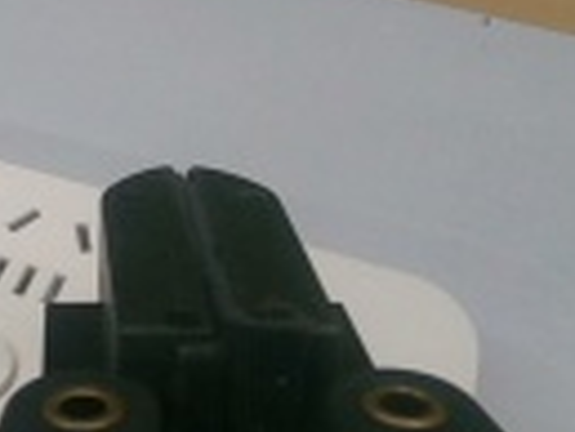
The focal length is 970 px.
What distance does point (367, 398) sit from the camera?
7.4 cm

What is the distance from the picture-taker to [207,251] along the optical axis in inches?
3.35

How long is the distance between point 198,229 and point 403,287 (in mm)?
116

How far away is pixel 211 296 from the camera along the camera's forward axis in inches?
3.11

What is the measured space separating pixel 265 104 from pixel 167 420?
8.22 inches

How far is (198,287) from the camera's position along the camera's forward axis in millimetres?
81

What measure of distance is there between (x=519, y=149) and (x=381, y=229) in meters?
0.050

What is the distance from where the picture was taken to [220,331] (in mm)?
75

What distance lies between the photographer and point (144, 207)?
0.092 m

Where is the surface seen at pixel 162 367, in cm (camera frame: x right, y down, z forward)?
(-1.0, 1.2, 7.4)

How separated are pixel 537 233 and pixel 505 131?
0.118 feet

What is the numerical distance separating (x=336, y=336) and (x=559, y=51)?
24.9cm

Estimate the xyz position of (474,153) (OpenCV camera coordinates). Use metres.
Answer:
(0.048, -0.017, 0.275)

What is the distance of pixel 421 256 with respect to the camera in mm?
250

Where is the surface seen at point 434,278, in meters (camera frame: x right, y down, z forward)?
(0.033, 0.015, 0.245)

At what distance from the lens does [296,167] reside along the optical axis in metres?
0.264

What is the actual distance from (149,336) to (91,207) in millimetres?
134

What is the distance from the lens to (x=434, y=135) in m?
0.277
